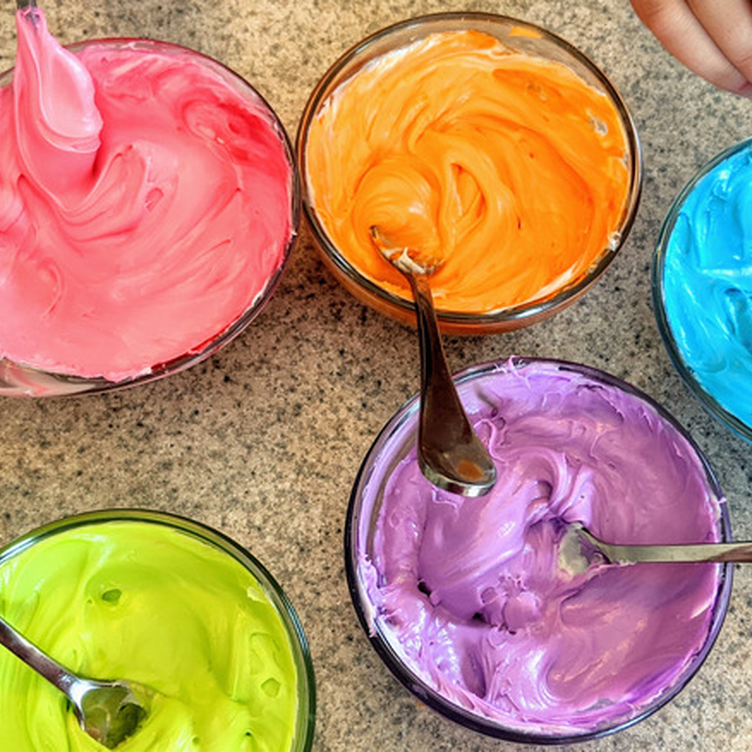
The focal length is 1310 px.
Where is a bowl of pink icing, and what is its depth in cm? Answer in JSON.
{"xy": [88, 218], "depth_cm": 45.1}
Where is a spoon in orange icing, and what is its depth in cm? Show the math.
Pixel: (438, 390)
Endpoints: (376, 225), (466, 493)
Apparent size = sqrt((466 - 376)^2 + (493 - 225)^2) = 283 px
Real size ≈ 8.4 cm
Depth = focal length * real size / apparent size = 1310 * 8.4 / 283 = 38.9 cm
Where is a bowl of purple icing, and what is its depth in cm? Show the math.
Pixel: (510, 570)
Endpoints: (424, 701), (661, 409)
Apparent size = sqrt((661 - 424)^2 + (701 - 409)^2) = 376 px
Real size ≈ 12.4 cm
Depth = focal length * real size / apparent size = 1310 * 12.4 / 376 = 43.2 cm
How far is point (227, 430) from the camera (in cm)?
46.1
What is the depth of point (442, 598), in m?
0.431
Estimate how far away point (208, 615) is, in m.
0.428
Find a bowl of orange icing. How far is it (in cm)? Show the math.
Pixel: (467, 170)
Endpoints: (303, 126), (636, 208)
Apparent size = sqrt((636 - 303)^2 + (208 - 126)^2) = 343 px
Real size ≈ 12.0 cm
Depth = focal length * real size / apparent size = 1310 * 12.0 / 343 = 45.8 cm
